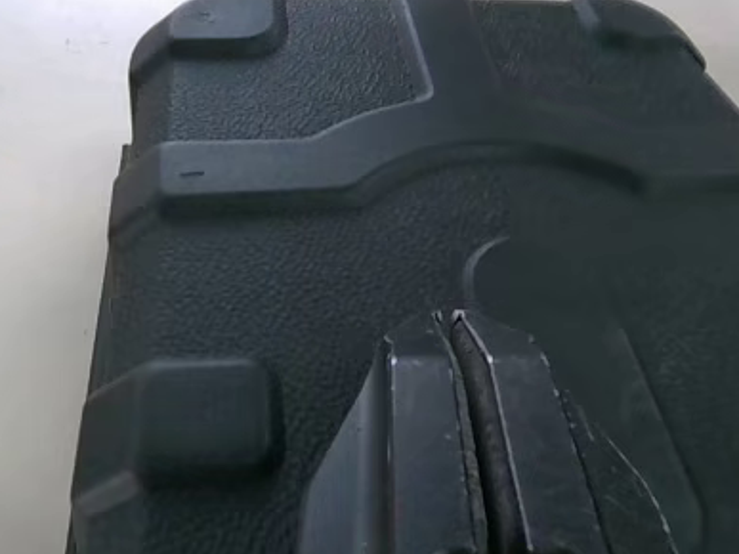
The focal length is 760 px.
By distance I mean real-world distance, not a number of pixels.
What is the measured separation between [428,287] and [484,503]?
2.08 inches

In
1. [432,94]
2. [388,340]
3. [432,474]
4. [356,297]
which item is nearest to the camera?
[432,474]

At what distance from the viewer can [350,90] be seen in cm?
14.2

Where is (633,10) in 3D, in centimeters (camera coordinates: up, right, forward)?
(6.0, 5.9, 16.8)

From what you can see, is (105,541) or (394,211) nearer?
(105,541)

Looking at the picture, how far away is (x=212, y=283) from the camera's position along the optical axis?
0.354 feet

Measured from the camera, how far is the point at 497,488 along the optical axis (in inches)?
2.44

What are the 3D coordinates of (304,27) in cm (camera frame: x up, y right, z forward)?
(5.1, -1.3, 15.6)

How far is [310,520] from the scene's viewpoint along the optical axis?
0.064 meters

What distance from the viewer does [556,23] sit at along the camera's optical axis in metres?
0.161

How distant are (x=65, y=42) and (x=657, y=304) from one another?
0.617ft

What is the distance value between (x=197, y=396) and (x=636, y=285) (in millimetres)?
68

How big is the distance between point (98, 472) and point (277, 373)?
0.026m

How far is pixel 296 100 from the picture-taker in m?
0.137

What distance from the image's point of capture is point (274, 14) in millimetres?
151

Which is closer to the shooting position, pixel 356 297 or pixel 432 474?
pixel 432 474

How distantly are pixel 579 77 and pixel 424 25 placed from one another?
1.30 inches

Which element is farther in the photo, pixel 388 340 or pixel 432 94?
pixel 432 94

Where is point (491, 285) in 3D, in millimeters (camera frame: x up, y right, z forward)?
(-1, 18, 112)

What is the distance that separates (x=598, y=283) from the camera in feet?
0.375

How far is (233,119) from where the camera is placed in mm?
130

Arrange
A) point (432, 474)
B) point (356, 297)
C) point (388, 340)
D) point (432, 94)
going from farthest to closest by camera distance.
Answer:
point (432, 94)
point (356, 297)
point (388, 340)
point (432, 474)
